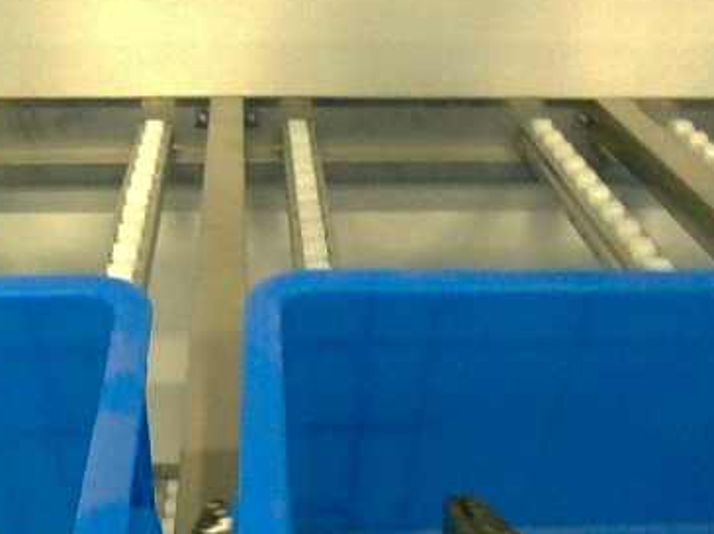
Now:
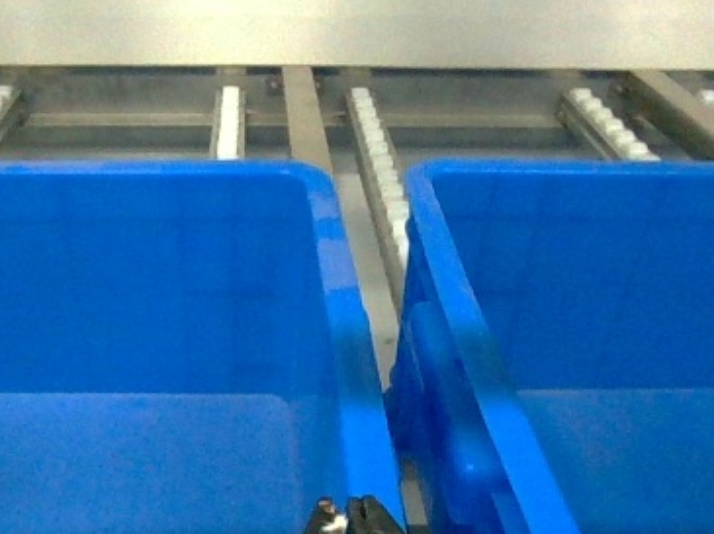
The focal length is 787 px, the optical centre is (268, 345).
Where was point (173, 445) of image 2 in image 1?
out of view
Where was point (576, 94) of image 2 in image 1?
[535, 126]
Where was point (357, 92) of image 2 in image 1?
[293, 126]
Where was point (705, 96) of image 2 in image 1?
[677, 127]
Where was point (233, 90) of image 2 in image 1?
[157, 125]
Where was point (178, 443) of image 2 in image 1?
out of view
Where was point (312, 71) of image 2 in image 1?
[244, 103]
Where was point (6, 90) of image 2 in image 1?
out of view
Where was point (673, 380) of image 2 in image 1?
[616, 513]
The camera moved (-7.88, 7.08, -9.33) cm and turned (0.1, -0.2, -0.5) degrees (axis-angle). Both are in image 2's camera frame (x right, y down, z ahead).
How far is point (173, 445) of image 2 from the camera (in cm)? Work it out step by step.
Same point in image 1: out of view, so can't triangulate
Estimated depth ≈ 47.1 cm
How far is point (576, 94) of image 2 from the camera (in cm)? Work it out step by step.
Same point in image 1: (535, 126)
Lens distortion: small
With the camera's turn undone = (535, 126) rotated by (-0.1, 0.2, 0.5) degrees = (540, 130)
Disparity in x = 540 − 576 = -36 px
Pixels from centre = 540 − 268 = 272 px
Depth = (focal length × move right − pixels from centre × move ahead) / disparity = (787 × (-7.88) − 272 × (-9.33)) / (-36) = (-6201.56 − (-2537.76)) / (-36) = -3663.8 / (-36) = 101.8 cm
